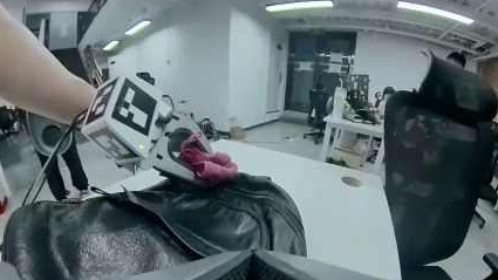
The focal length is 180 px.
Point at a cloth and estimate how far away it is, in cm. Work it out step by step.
Position in the image: (216, 168)
Endpoints: (182, 142), (230, 179)
Size in pixels = sqrt((230 - 182)^2 + (179 - 142)^2) = 61 px
True size: about 9.6 cm
Depth = focal length * true size / size in pixels = 180 * 9.6 / 61 = 28.3 cm
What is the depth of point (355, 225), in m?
0.298
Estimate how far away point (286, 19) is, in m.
3.630
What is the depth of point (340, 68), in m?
3.932
